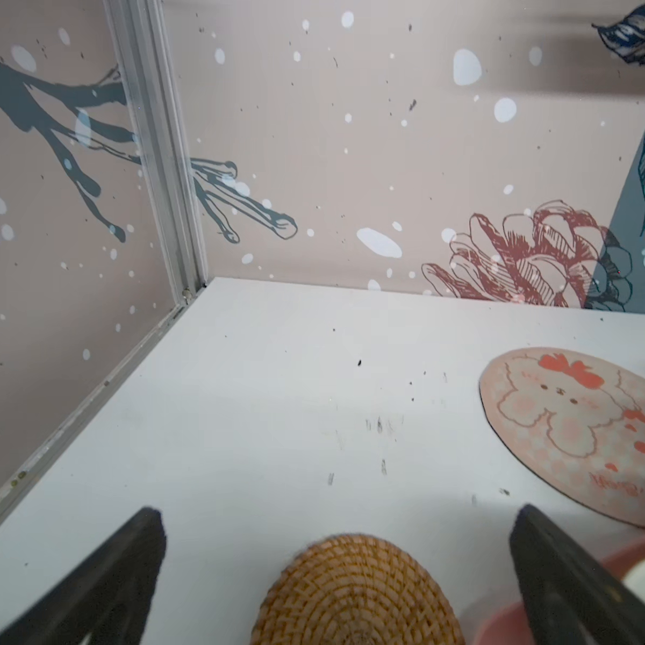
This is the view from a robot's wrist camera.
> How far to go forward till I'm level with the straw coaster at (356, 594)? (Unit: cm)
Around 5.0 cm
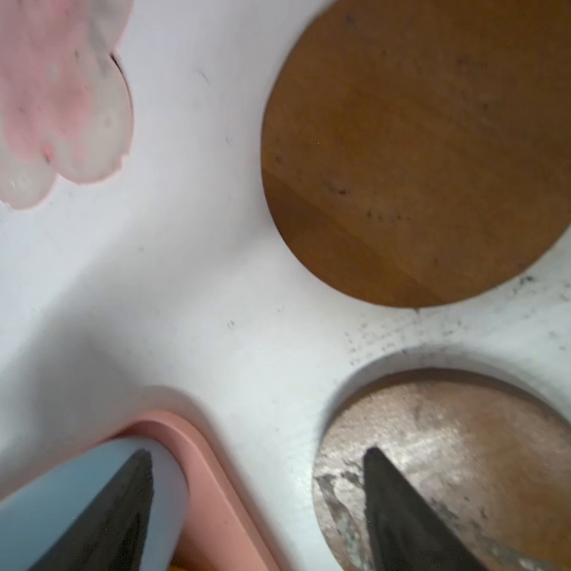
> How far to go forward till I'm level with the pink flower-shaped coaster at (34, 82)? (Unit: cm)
Around 14.7 cm
